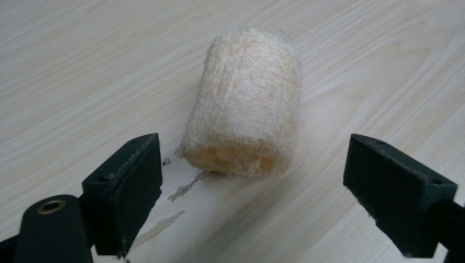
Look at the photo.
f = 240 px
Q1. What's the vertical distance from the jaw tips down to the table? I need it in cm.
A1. 5.2 cm.

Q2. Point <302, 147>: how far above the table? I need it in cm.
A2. 0.0 cm.

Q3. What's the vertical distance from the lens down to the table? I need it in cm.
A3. 15.7 cm.

